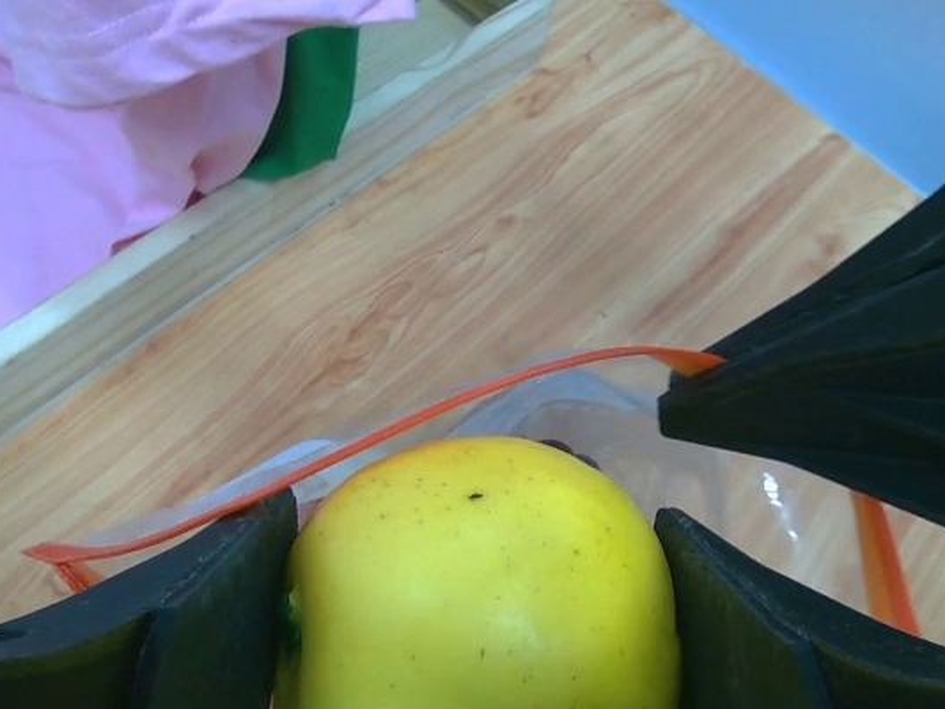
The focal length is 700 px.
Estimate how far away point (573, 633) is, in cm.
10.3
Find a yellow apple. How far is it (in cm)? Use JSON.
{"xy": [472, 638], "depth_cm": 10.0}
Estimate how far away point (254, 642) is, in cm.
11.4
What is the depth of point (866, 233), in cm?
49.4
